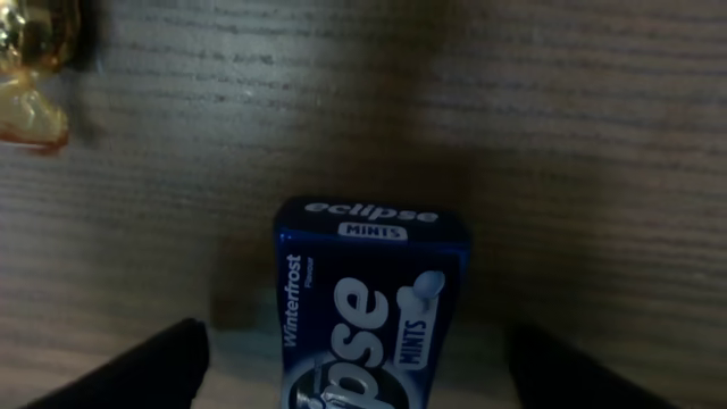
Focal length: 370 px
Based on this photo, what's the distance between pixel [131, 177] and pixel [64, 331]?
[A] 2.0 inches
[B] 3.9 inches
[A]
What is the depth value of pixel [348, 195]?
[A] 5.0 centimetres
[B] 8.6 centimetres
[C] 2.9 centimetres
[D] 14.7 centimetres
[B]
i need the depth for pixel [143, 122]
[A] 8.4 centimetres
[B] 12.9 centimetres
[A]
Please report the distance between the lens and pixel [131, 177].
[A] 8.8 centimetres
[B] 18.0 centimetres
[A]
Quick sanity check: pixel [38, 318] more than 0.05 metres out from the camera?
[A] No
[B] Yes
[B]
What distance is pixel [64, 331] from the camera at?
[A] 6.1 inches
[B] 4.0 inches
[B]
